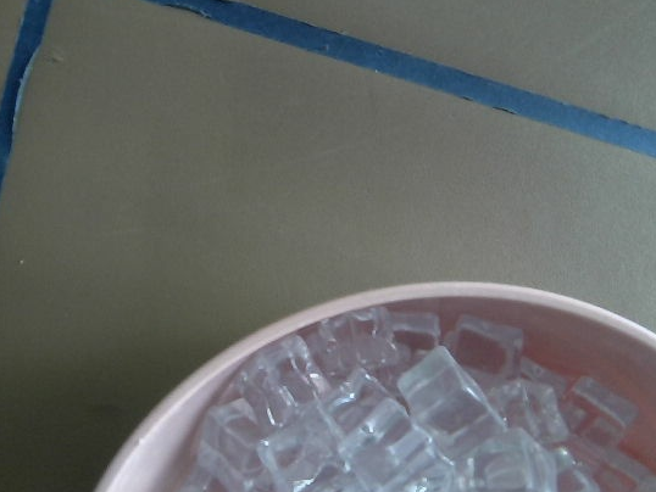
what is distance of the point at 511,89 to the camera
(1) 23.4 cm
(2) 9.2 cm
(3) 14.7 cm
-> 1
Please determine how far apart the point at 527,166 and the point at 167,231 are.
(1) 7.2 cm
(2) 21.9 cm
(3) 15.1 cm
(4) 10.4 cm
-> 3
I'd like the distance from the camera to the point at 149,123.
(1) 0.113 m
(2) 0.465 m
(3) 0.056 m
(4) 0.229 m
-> 4
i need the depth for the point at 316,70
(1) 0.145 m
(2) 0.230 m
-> 2
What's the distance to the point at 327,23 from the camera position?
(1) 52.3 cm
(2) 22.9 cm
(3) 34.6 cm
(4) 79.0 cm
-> 2
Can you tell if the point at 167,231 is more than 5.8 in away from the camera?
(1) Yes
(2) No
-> 1
